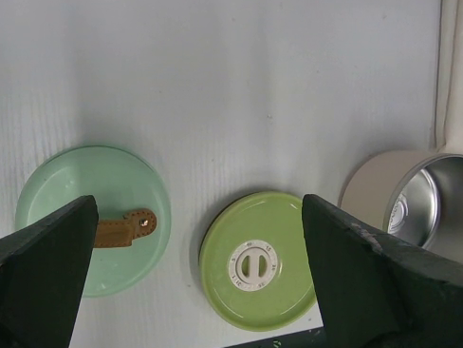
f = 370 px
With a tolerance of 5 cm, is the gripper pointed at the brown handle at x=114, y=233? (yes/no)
No.

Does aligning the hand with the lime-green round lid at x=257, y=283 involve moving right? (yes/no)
Yes.

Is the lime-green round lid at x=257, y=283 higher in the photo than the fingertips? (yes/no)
No.

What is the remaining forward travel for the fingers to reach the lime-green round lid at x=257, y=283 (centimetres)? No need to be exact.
Roughly 3 cm.

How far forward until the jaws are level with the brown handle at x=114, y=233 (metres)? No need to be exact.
Roughly 0.03 m.

